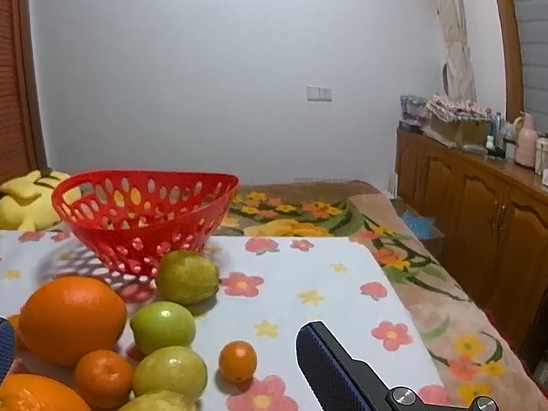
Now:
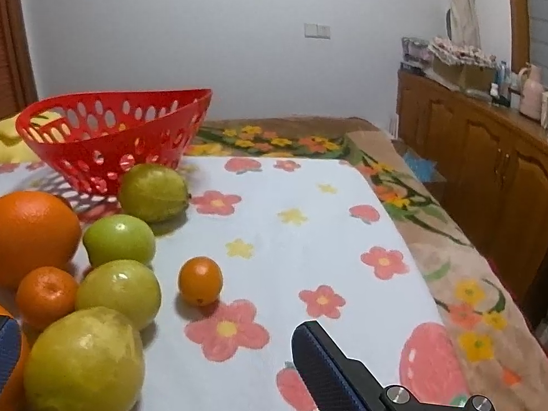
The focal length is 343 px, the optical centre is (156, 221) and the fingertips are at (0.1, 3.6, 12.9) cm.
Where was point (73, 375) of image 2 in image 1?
out of view
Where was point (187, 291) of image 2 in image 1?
[228, 371]
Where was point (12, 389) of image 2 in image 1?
out of view
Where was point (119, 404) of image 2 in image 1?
out of view
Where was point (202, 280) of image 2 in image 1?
[242, 361]
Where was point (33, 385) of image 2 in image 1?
out of view
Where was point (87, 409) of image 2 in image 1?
out of view
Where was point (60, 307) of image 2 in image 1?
[119, 387]
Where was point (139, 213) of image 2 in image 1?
[176, 297]
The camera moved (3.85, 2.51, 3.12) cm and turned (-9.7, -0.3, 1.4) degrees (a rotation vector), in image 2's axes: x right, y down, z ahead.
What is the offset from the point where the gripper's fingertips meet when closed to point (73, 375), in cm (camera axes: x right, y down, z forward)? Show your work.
Match in image 1: out of view, so can't triangulate
Depth by eye: about 13.8 cm
Right of the camera: about -3.7 cm
Down from the camera: about 6.8 cm
From the fingertips = (right, down, depth) - fingertips = (-3.7, 6.8, 13.8) - (0.1, 3.6, 12.9) = (-3.8, 3.2, 0.9) cm
If I closed now, would that point be between the fingertips? no
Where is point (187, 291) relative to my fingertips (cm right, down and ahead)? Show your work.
Match in image 1: (228, 371)
Lens distortion: too large to triangulate
Depth by eye: about 22.9 cm
Right of the camera = (x - centre x) * depth / focal length = (187 - 156) * 22.9 / 343 = 2.1 cm
Down from the camera = (y - centre y) * depth / focal length = (291 - 221) * 22.9 / 343 = 4.7 cm
From the fingertips = (right, down, depth) - fingertips = (2.1, 4.7, 22.9) - (0.1, 3.6, 12.9) = (2.0, 1.1, 10.0) cm
If I closed now, would that point be between the fingertips? no
